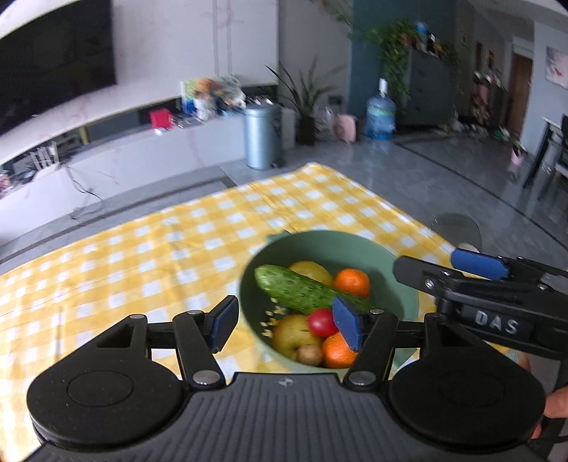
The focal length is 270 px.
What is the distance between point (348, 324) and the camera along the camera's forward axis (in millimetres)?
112

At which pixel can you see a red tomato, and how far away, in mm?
[321,322], 236 mm

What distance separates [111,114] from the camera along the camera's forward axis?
4.416ft

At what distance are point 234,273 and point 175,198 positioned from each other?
1.169 meters

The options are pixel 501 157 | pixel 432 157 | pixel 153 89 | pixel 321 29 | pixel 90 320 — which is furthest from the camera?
pixel 501 157

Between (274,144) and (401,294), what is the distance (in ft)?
4.821

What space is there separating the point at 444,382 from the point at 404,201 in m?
1.482

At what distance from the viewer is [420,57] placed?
1.965 metres

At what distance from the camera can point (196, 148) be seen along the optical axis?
157.2cm

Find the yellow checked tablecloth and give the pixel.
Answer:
(142, 256)

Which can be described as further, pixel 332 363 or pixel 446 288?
pixel 332 363

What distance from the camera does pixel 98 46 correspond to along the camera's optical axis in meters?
0.959

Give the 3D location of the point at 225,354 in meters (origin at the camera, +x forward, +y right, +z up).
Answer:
(0.286, -0.070, -0.137)

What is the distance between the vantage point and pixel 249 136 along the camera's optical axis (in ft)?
5.103

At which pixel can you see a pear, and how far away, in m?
[289,334], 0.246 m

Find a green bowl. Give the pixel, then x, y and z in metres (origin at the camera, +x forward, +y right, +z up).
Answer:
(355, 245), at (0.339, 0.092, -0.011)

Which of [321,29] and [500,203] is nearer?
[500,203]

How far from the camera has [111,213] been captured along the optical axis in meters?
1.270

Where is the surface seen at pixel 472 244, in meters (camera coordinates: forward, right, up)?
(0.656, 0.564, -0.021)

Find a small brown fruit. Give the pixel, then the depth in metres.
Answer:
[310,354], 0.216 metres

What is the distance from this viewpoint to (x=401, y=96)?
219.7 cm

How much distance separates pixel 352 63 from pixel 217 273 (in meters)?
2.426

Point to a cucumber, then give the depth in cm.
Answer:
(302, 290), 26.2 cm
